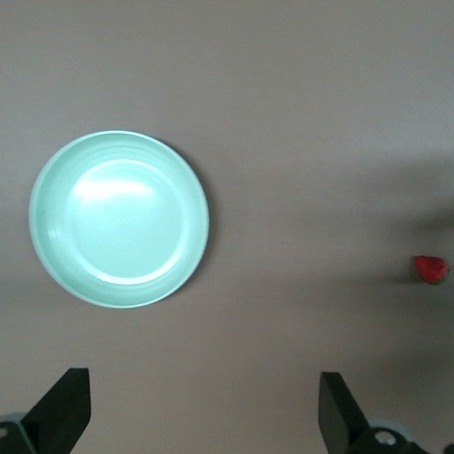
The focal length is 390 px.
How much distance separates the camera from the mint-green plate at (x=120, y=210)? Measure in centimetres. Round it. Approximately 45 cm.
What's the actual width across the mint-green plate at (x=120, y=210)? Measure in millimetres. About 200 mm across.
